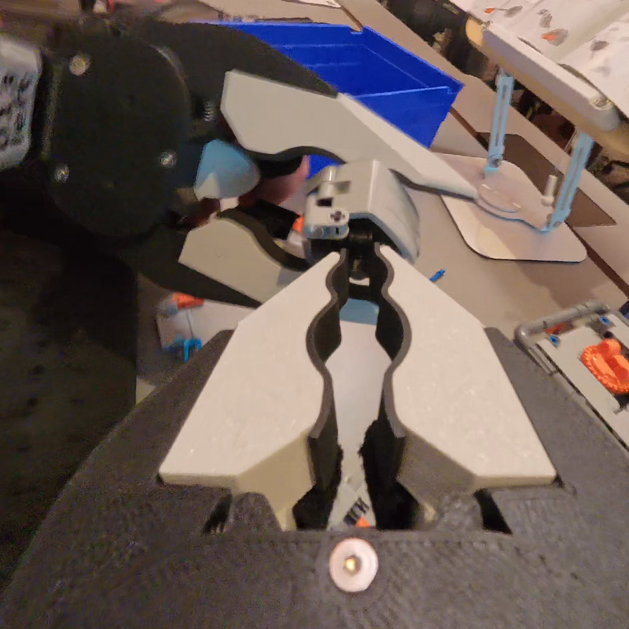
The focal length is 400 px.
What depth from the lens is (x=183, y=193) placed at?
6.31 inches

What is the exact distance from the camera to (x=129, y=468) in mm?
70

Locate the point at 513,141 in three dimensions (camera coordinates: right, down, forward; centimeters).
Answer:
(34.8, -30.2, 64.6)

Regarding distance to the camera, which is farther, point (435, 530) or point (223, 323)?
point (223, 323)

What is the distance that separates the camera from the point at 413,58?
0.534 metres

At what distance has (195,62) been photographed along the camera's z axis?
0.467 feet

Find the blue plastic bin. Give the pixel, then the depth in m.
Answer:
[361, 76], 0.628 m

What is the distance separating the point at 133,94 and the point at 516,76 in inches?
16.68

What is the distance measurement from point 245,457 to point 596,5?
50.8 centimetres

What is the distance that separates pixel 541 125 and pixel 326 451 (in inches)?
109.41

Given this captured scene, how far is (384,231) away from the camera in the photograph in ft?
0.447

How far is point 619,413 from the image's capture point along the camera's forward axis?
184 millimetres

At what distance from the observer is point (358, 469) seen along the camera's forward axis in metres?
0.271

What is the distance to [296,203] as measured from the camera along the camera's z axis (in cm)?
42.4

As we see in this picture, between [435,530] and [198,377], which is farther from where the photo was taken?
[198,377]

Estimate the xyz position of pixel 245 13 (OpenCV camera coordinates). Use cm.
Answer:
(-15.1, -68.6, 89.2)
